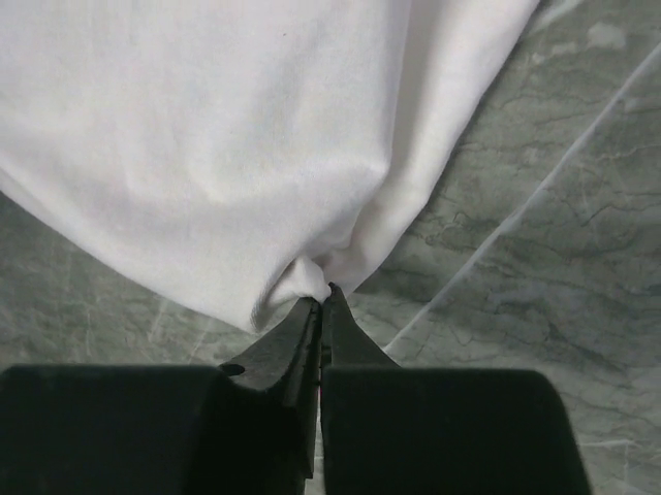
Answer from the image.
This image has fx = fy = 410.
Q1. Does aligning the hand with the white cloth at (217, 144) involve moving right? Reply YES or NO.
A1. NO

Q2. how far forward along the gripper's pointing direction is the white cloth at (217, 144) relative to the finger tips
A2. 3 cm

